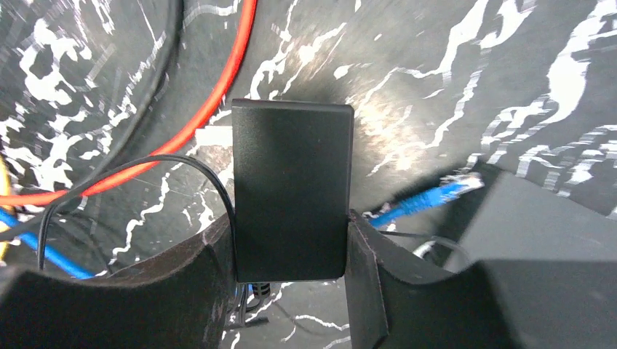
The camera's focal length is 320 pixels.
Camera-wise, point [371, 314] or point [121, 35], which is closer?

Point [371, 314]

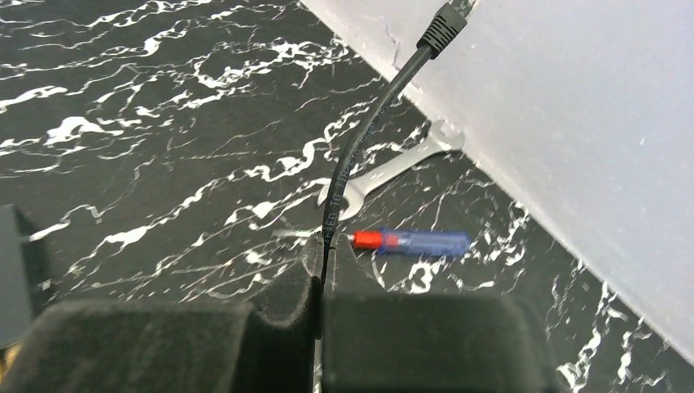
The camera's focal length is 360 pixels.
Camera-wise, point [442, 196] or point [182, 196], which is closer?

Point [182, 196]

